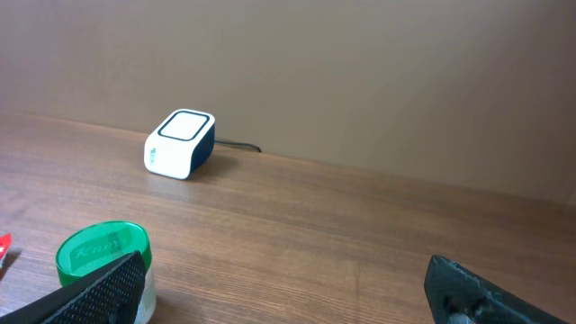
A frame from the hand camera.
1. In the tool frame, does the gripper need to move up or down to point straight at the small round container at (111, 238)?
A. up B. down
B. down
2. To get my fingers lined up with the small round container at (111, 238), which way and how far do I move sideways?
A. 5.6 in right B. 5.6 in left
B. 5.6 in left
